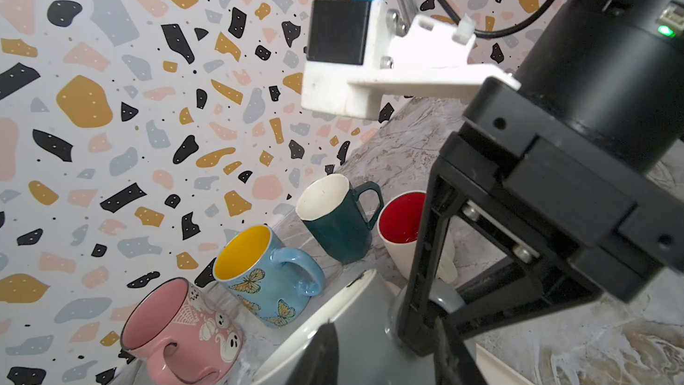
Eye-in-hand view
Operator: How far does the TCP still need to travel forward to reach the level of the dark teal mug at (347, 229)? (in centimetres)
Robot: Approx. 28.8 centimetres
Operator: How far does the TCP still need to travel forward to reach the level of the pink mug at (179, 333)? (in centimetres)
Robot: Approx. 18.6 centimetres
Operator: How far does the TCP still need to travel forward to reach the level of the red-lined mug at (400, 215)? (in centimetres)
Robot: Approx. 29.0 centimetres
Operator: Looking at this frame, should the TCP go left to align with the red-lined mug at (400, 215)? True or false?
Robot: False
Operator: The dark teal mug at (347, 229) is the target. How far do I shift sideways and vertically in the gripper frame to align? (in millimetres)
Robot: 50 millimetres to the left; 182 millimetres down
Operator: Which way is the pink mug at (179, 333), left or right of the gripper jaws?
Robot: Left
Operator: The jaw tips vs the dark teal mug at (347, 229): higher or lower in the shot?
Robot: Lower
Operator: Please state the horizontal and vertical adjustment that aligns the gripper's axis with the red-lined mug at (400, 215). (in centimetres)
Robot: 2.3 centimetres to the right; 16.3 centimetres down
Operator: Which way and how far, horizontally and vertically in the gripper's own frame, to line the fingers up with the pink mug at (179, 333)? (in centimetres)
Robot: 23.9 centimetres to the left; 24.2 centimetres down
